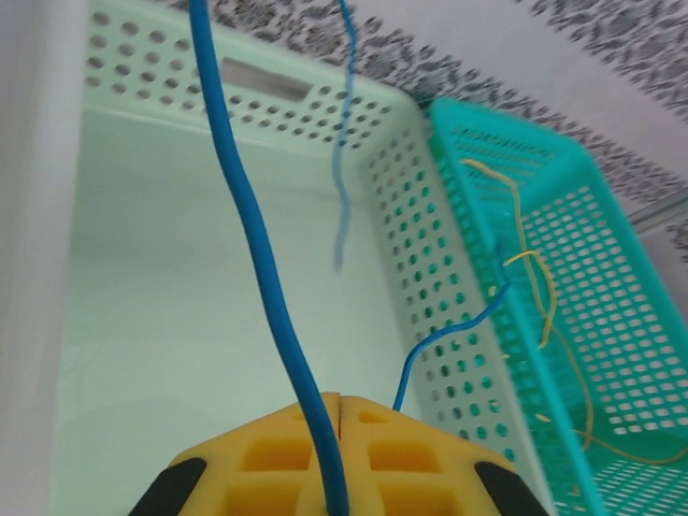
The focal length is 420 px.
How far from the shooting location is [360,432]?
0.073m

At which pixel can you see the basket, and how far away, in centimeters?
[161, 323], 24.7 centimeters

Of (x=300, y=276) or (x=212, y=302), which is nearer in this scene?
(x=212, y=302)

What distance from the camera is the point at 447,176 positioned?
0.309m

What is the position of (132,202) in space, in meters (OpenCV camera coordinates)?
(-0.130, -0.037, 0.267)

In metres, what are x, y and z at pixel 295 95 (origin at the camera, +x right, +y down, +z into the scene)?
(-0.031, -0.123, 0.312)

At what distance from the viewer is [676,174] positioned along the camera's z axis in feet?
2.118

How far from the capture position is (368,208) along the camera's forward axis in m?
0.381

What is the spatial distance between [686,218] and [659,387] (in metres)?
0.459

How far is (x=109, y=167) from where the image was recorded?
26.8 cm

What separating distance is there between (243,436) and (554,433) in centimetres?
23.2

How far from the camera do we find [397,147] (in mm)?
355

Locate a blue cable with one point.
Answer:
(249,215)

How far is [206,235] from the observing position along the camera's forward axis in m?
0.286

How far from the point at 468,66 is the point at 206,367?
346mm

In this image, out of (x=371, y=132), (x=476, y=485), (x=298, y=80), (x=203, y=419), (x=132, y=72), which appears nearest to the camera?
(x=476, y=485)

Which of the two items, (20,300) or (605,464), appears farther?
(605,464)

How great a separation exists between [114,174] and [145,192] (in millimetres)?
21

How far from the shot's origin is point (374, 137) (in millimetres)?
369
